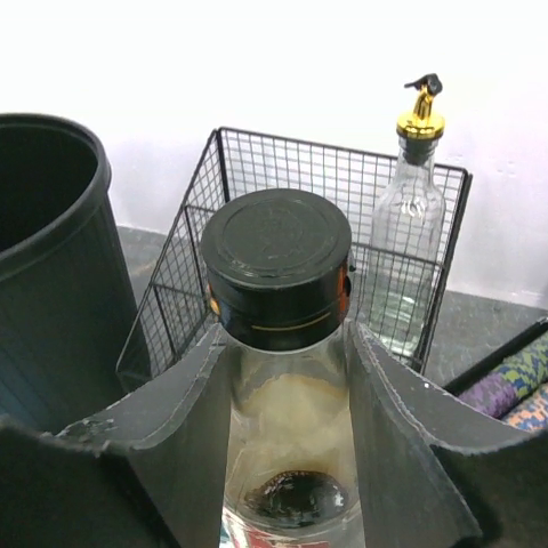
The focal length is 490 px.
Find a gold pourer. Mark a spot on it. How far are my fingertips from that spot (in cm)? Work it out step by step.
Where the fingertips would meet: pixel (292, 332), depth ≈ 14.9 cm
Gold pourer: pixel (421, 122), depth ≈ 36.0 cm
Forward = object depth - fingertip depth = 36.0 - 14.9 = 21.1 cm
Right of the fingertips ≈ 9.3 cm
Down from the fingertips ≈ -12.9 cm
Straight-line distance = √(forward² + right² + down²) = √(21.1² + 9.3² + (-12.9)²) = 26.4 cm
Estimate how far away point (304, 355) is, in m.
0.11
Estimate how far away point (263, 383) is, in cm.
11.8
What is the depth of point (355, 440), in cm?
13.1
